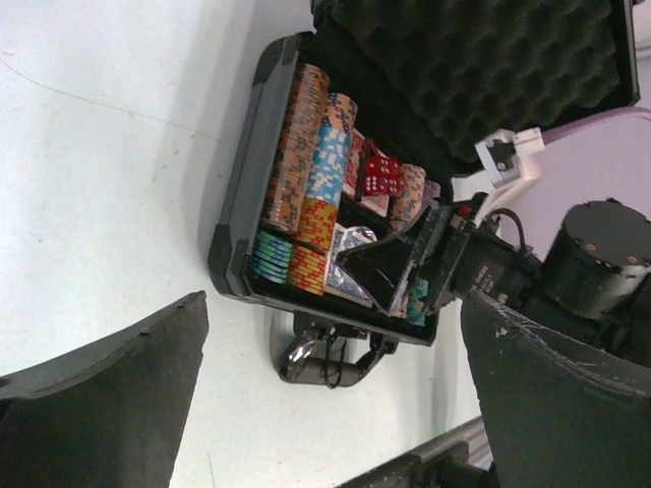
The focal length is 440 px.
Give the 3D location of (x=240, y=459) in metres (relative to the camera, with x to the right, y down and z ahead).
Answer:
(-0.069, 0.174, 0.354)

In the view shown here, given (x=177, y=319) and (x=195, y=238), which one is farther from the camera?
(x=195, y=238)

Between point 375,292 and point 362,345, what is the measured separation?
0.485ft

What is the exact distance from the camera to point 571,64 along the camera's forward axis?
0.42 metres

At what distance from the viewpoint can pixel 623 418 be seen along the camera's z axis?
63 millimetres

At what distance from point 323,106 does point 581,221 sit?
0.713 feet

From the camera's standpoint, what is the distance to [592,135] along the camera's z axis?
851 mm

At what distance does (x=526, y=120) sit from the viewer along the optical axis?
492 mm

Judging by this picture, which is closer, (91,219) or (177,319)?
(177,319)

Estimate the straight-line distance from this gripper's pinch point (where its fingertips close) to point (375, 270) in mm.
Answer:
221

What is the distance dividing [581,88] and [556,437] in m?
0.47

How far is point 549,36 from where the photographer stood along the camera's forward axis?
1.256ft

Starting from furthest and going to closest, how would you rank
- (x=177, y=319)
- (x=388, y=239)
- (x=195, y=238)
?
(x=388, y=239)
(x=195, y=238)
(x=177, y=319)

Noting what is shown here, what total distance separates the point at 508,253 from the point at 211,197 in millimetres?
229

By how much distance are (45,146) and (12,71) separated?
1.57 inches

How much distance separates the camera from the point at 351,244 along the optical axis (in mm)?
425

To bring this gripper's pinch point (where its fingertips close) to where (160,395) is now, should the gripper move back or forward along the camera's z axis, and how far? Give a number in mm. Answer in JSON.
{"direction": "back", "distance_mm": 39}

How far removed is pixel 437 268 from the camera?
0.34m

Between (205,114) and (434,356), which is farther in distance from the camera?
(434,356)

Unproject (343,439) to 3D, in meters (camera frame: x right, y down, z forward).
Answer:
(0.019, 0.209, 0.465)

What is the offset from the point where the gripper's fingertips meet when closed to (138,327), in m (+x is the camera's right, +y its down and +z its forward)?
(-0.048, 0.001, -0.041)

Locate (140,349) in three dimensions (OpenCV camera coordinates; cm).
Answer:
(-4.1, 2.4, 9.9)

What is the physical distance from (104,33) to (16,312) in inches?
6.74

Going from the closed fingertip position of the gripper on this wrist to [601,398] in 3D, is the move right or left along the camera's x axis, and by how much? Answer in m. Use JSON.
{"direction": "right", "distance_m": 0.042}

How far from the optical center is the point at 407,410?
582mm

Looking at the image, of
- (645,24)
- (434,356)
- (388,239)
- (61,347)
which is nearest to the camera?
(61,347)

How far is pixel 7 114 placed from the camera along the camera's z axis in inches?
9.07
